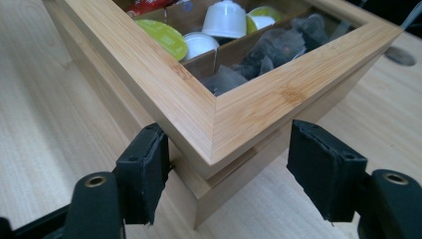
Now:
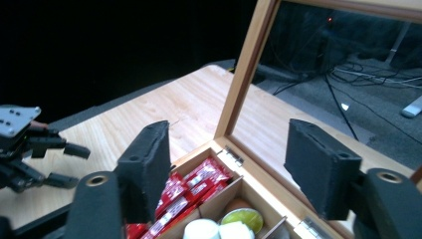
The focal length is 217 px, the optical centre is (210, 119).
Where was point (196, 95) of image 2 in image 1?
out of view
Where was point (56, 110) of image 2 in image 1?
out of view
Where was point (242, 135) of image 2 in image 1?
out of view
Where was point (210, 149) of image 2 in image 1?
out of view
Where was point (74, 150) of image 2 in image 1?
out of view
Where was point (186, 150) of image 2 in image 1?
out of view
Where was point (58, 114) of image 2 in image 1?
out of view
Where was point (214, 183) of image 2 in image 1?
out of view
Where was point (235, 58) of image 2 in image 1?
out of view
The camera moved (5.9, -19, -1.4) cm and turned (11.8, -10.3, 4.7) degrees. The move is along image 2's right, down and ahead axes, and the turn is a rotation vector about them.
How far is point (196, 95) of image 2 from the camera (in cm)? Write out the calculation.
Same point in image 1: out of view, so can't triangulate
Depth by eye ≈ 55.4 cm
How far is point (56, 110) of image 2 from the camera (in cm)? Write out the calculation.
Same point in image 1: out of view, so can't triangulate
Depth by eye ≈ 119.9 cm
